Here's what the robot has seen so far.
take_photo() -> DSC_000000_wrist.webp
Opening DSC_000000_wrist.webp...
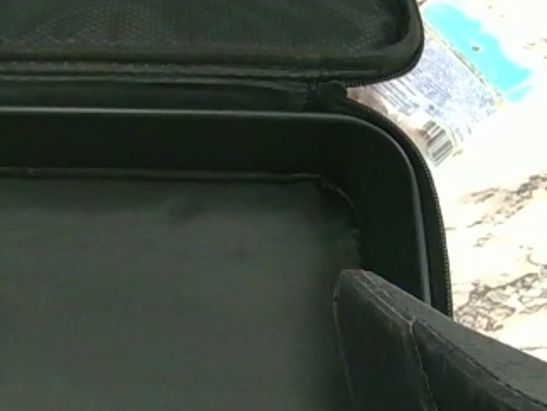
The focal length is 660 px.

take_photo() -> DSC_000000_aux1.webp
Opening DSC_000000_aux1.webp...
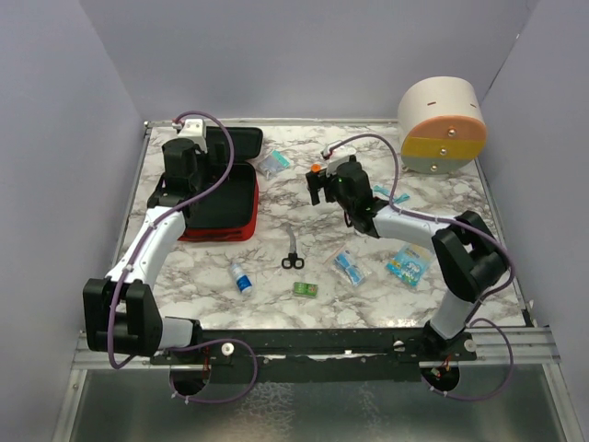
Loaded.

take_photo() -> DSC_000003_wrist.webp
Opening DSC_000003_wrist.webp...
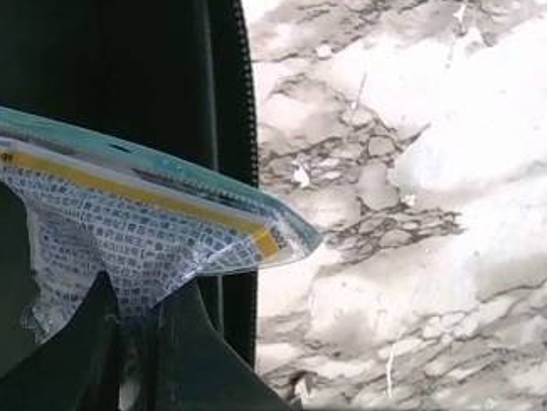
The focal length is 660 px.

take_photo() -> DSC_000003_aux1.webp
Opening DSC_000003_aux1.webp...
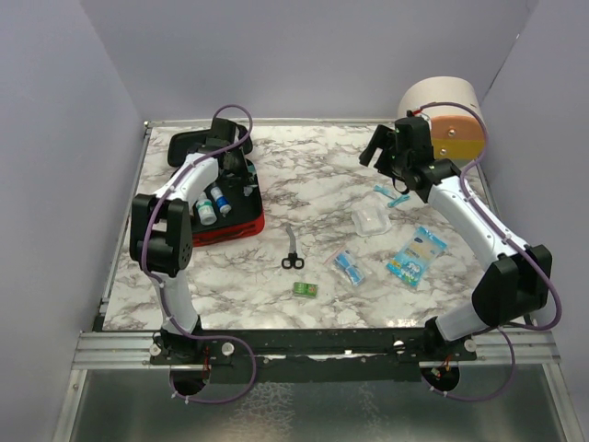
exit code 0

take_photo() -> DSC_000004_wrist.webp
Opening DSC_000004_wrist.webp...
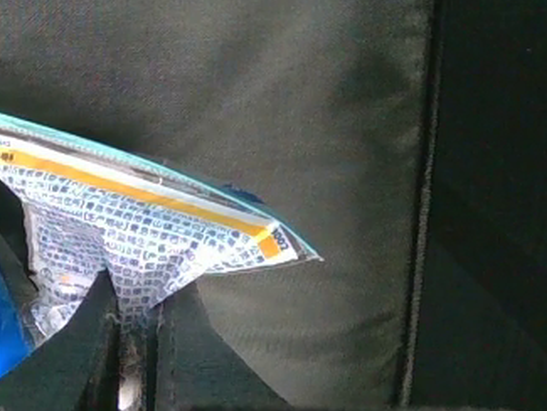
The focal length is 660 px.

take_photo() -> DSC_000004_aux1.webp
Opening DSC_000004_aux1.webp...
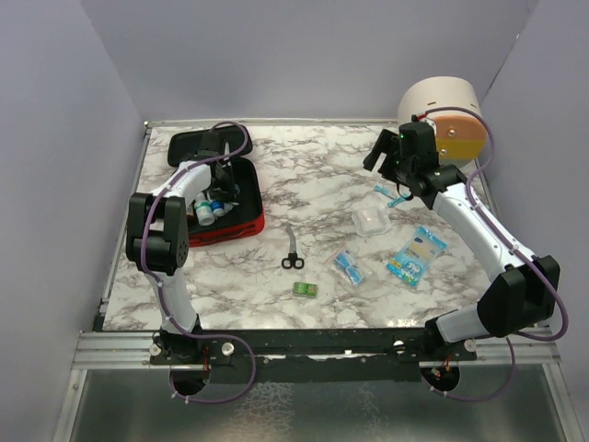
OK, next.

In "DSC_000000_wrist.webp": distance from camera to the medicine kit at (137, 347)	0.325 meters.
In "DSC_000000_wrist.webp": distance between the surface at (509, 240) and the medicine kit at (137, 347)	0.209 meters.
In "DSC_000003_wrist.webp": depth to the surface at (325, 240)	0.270 meters.
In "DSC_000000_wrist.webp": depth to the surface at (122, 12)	0.289 meters.
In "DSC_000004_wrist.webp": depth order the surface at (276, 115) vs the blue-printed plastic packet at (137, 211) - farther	The surface at (276, 115).
